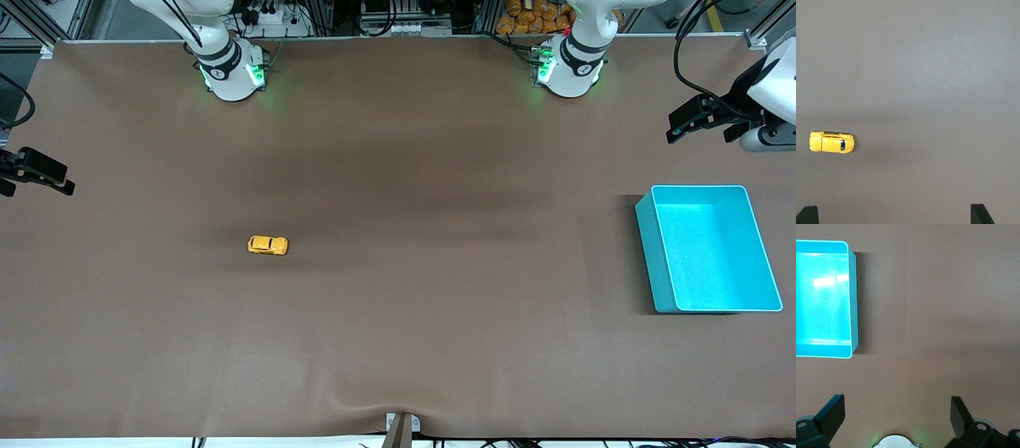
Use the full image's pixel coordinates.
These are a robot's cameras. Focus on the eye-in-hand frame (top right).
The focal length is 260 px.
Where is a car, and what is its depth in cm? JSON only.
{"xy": [831, 142], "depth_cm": 59.5}
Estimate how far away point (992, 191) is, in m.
0.633
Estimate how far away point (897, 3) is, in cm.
58.6
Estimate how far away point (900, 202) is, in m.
0.639
